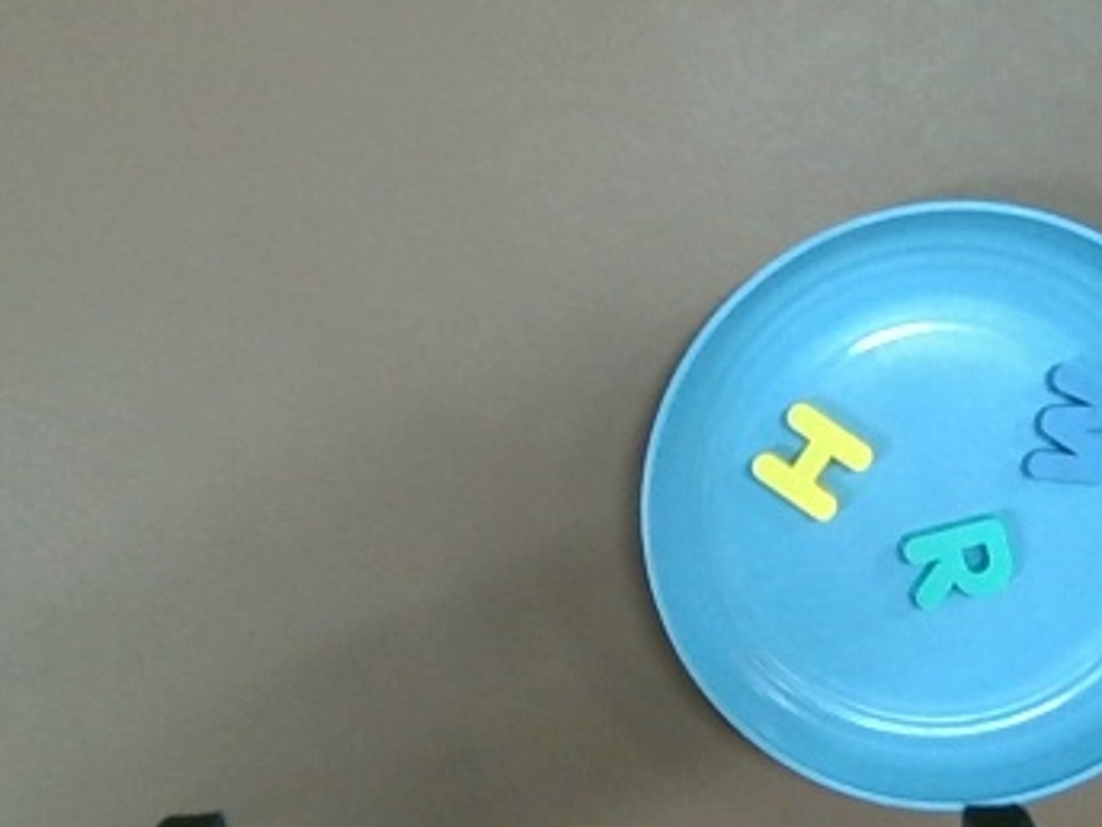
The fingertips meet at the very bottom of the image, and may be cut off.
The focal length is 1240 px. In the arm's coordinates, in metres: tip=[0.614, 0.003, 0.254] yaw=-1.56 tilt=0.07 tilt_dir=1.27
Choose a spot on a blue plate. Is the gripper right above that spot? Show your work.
Blue plate: at (956, 482)
Going straight down, the gripper lands at: (690, 484)
Gap right in the image ≈ 0.088 m
Gap up in the image ≈ -0.002 m
Image right, in the arm's axes = (cos(yaw), sin(yaw)) = (cos(-1.56), sin(-1.56)) = (0.011, -1.000)
Image up, in the arm's axes = (-sin(yaw), cos(yaw)) = (1.000, 0.011)
Move = gap right * image right + gap up * image up = 0.088 * (0.011, -1.000) + (-0.002) * (1.000, 0.011) = (-0.001, -0.088) m
Target = tip + move = (0.614, 0.003) + (-0.001, -0.088) = (0.613, -0.085) m
Length of the move = sqrt((-0.001)^2 + (-0.088)^2) = 0.088 m
Lined up (within 0.02 m)? 0.088 >= 0.02, so no
